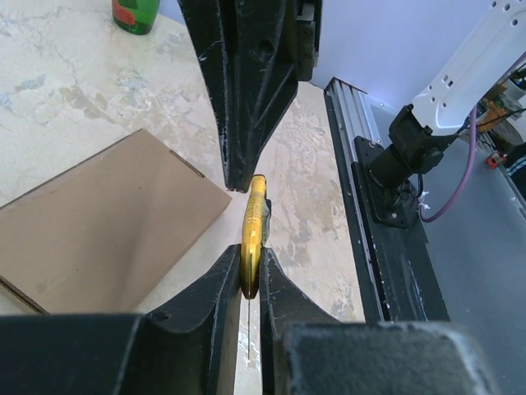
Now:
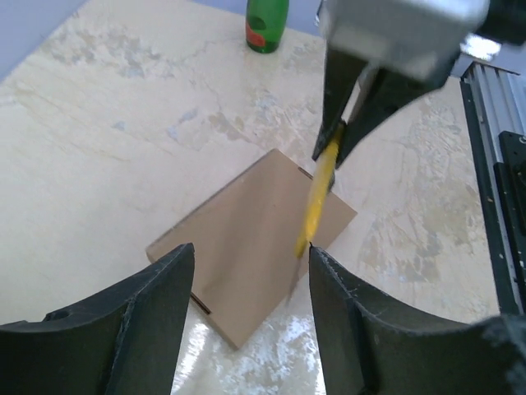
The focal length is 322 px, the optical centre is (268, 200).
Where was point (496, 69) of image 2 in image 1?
[350, 87]
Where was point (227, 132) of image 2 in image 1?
[84, 109]
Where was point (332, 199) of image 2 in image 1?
[207, 185]
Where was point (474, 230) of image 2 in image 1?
[338, 218]
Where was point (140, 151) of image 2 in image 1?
out of view
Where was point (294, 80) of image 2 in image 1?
[168, 66]
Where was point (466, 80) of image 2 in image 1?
[328, 93]
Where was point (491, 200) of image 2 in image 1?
[350, 194]
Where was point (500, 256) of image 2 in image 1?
[358, 242]
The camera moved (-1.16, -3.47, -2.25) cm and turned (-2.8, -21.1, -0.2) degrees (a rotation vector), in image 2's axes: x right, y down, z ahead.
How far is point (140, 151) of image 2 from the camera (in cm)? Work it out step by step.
In image 1: out of view, so can't triangulate
Depth ~ 41.5 cm
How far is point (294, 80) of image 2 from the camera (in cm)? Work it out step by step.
In image 1: (168, 66)
Lens distortion: small
Corrected for the turn = (168, 66) rotated by (2.8, 21.1, 0.2) degrees = (289, 53)
Parallax in y = 53 - 80 = -27 px
Pixels from centre = 53 - 200 = -147 px
Depth = (focal length * move down - pixels from centre * move ahead) / parallax = (322 * (-3.47) - (-147) * (-2.25)) / (-27) = (-1117.34 - 330.75) / (-27) = -1448.09 / (-27) = 53.6 cm
